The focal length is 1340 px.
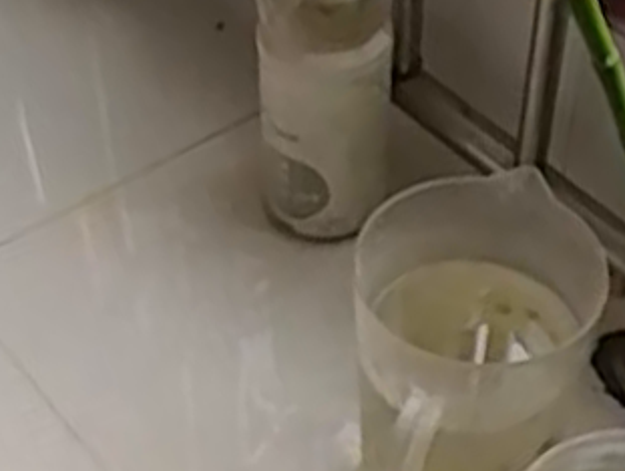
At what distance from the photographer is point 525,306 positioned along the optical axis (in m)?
0.790

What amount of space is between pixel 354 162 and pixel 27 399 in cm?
28.1

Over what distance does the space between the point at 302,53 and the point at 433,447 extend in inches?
12.59

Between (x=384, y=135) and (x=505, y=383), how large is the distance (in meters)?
0.346

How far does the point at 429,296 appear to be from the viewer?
2.520ft

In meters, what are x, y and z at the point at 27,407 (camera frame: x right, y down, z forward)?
(-0.194, 0.117, 0.917)

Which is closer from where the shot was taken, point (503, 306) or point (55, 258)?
point (503, 306)

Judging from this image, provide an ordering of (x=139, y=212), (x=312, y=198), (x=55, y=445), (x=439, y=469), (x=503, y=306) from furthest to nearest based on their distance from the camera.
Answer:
1. (x=139, y=212)
2. (x=312, y=198)
3. (x=55, y=445)
4. (x=503, y=306)
5. (x=439, y=469)

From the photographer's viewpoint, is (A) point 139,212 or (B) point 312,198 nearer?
(B) point 312,198

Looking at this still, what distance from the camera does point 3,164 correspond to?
4.387ft

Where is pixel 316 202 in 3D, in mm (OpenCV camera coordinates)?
(3, -24, 979)

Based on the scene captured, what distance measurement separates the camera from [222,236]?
1.045 metres

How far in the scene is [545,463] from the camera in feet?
2.333

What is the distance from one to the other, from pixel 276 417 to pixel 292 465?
4.6cm

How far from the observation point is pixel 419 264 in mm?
755

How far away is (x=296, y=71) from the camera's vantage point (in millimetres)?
895

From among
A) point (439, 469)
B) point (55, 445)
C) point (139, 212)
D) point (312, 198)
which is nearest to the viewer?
point (439, 469)

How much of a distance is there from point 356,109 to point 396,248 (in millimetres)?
195

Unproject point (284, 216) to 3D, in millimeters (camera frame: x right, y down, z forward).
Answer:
(-21, -14, 1003)

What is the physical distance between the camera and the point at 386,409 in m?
0.683

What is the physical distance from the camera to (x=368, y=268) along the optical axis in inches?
29.38

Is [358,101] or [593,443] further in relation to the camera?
[358,101]

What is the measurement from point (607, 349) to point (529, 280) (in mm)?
170
